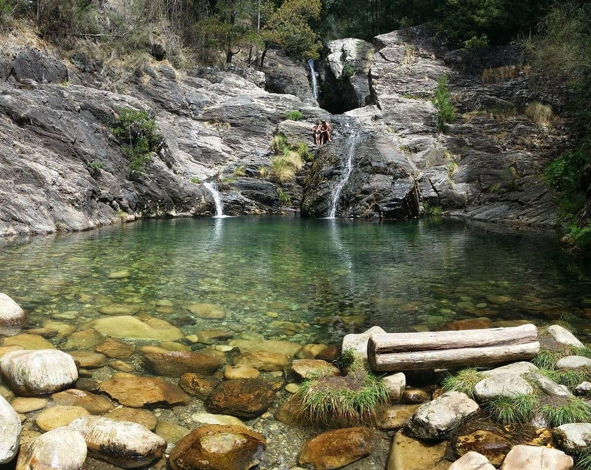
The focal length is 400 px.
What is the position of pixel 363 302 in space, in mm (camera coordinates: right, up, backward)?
(927, -921, -5453)

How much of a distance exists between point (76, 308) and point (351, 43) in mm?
31226

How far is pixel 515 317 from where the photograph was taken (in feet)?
15.9

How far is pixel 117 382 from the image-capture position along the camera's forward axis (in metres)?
3.21

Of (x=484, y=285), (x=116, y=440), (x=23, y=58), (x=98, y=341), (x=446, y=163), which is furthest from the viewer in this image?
(x=446, y=163)

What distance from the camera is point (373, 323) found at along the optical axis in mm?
4699

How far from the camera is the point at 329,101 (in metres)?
33.0

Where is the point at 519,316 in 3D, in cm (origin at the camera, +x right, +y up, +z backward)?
(271, -98, -486)

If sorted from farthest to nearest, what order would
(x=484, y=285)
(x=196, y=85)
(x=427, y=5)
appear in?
(x=427, y=5) → (x=196, y=85) → (x=484, y=285)

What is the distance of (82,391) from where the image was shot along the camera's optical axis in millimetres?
3016

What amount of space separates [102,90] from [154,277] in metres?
16.3

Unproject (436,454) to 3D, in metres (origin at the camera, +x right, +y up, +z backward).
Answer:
(0.85, -1.32, -2.42)

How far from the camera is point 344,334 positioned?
439 centimetres

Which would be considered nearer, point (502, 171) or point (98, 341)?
point (98, 341)

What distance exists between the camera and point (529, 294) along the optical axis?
18.8 feet

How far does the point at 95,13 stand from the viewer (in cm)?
2195

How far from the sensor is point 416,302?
5441 millimetres

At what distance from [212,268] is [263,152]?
1584 cm

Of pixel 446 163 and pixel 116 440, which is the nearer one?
pixel 116 440

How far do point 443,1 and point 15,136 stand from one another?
28613 mm

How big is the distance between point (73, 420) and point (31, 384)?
1.96 feet

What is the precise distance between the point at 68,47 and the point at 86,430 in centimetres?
2359

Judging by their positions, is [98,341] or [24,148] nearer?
[98,341]
